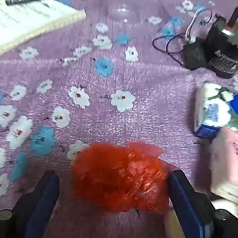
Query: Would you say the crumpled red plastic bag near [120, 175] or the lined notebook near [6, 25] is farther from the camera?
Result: the lined notebook
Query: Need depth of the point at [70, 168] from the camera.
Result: roughly 14.3 cm
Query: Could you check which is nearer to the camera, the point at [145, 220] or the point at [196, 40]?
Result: the point at [145, 220]
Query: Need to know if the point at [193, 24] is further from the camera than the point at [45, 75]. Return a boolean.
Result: true
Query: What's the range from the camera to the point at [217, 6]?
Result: roughly 42.2 cm
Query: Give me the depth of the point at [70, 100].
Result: roughly 17.2 cm
